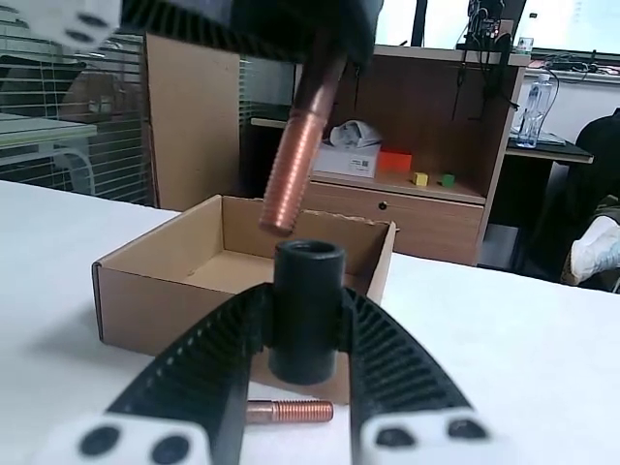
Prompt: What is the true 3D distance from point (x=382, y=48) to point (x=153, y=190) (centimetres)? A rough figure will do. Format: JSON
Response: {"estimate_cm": 69}

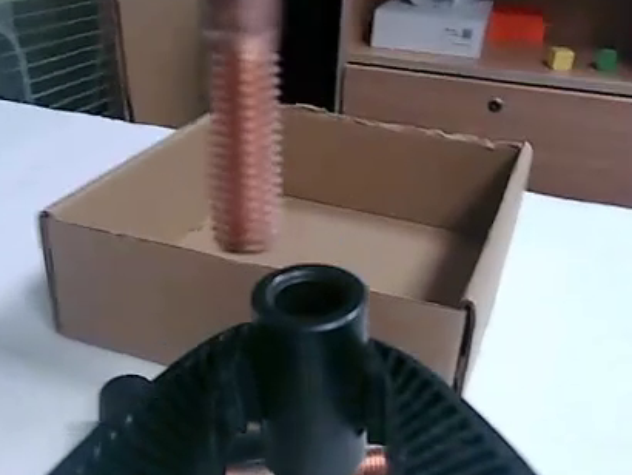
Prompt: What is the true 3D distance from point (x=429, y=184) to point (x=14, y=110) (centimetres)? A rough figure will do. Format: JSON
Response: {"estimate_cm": 32}

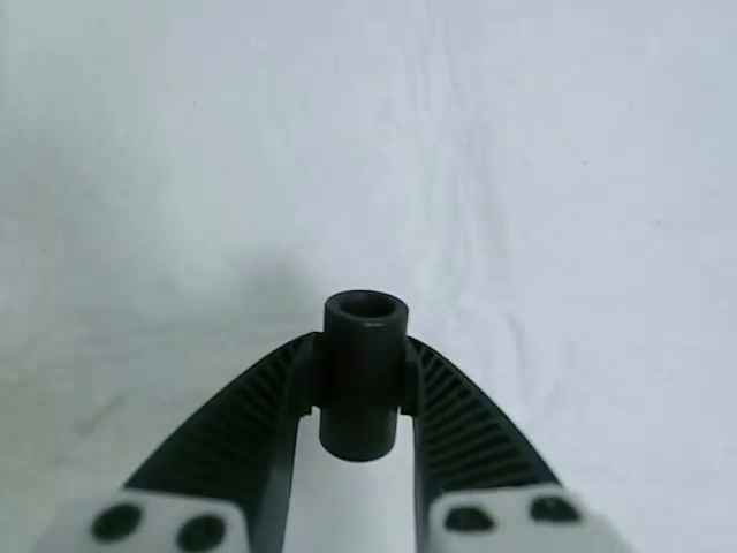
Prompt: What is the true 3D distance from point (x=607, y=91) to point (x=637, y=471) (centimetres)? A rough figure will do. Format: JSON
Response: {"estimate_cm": 12}

